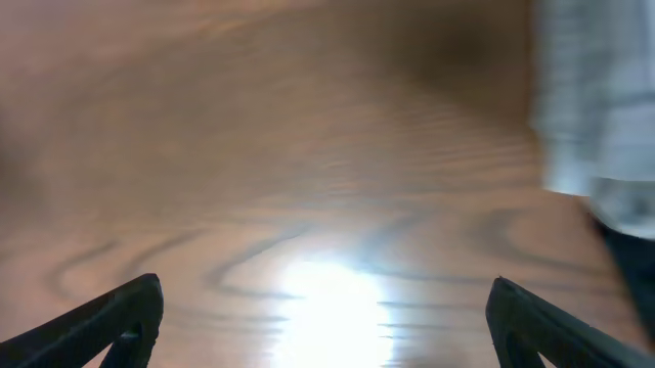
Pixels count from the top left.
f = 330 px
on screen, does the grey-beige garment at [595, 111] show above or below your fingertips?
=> above
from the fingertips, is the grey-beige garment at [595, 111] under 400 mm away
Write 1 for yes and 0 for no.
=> 1
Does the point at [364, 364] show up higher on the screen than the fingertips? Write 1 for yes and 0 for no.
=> 0
